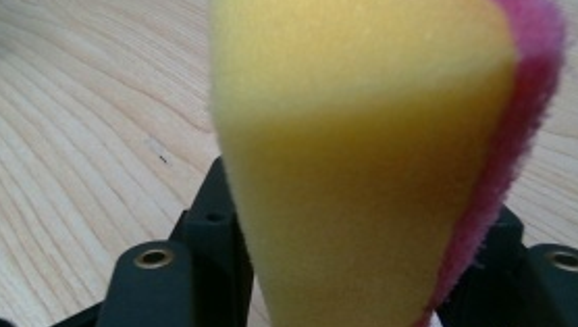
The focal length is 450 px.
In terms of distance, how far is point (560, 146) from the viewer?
0.163 meters

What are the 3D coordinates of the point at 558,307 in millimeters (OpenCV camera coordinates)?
(36, 19, 60)

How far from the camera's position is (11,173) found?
0.589ft

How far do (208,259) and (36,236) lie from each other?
113 millimetres

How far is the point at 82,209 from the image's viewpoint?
0.542 ft

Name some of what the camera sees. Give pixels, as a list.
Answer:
- sponge (356, 130)

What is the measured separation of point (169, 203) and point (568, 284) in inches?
5.11

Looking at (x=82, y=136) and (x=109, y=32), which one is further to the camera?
(x=109, y=32)

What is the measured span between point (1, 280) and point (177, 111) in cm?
8.9

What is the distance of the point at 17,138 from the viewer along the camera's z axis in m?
0.193

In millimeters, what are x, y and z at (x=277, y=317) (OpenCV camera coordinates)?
(-2, 22, 64)

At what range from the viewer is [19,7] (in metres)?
0.263

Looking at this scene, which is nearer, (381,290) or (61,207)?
(381,290)

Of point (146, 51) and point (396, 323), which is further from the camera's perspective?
point (146, 51)

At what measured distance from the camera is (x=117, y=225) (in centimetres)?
15.9

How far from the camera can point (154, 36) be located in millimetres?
231

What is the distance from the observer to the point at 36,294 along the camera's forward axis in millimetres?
145

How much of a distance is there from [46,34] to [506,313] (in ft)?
0.831
